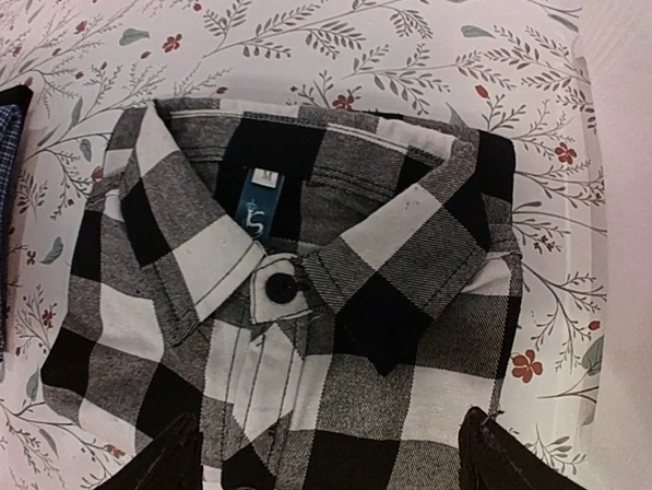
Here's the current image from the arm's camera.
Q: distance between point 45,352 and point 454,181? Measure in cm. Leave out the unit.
28.5
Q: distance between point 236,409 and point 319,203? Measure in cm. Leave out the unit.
9.5
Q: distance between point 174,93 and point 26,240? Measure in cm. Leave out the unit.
16.3
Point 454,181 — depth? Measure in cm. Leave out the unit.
14.7
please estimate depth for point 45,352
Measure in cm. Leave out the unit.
21.0
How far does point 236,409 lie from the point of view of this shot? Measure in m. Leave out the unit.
0.141
